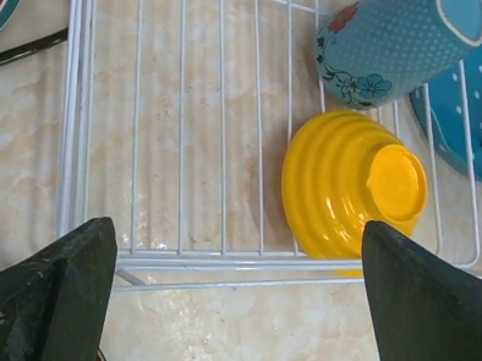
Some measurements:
the on-screen vertical direction for getting the yellow bowl at x=354, y=179 to the blue-grey ceramic mug is up
To bring the blue-grey ceramic mug to the horizontal middle of the image, push it to the left.
